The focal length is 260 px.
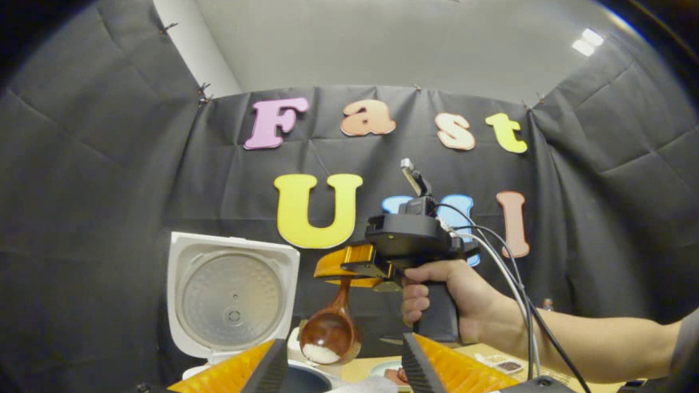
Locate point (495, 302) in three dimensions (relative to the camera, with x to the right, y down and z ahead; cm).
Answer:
(15.2, 11.7, 21.0)

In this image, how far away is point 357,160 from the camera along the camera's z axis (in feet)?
3.44

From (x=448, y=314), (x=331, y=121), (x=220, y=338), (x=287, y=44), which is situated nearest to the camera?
(x=448, y=314)

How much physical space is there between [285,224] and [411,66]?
6.996 ft

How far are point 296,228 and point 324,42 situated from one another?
2.02 m

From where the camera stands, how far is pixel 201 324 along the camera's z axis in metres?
0.32

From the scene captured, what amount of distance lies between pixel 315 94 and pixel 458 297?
4.158 ft

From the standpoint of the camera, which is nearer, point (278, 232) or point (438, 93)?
point (278, 232)

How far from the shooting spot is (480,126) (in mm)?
1122

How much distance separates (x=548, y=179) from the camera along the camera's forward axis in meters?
0.96

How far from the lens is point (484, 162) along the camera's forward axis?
1037mm

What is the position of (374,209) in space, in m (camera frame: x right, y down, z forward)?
(0.093, 0.053, 0.957)

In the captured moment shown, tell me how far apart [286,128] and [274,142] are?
0.10 m

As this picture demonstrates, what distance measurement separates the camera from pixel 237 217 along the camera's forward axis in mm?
930

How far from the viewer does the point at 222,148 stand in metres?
1.07

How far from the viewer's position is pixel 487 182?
39.18 inches

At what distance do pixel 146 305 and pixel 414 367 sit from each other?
3.406 ft

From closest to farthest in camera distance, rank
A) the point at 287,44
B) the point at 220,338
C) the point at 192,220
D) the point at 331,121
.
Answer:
1. the point at 220,338
2. the point at 192,220
3. the point at 331,121
4. the point at 287,44

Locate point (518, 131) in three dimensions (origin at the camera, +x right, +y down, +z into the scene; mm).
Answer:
(900, -431, 1123)

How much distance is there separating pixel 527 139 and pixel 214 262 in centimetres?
147.0

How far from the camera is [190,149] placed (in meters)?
1.05

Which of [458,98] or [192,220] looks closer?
[192,220]
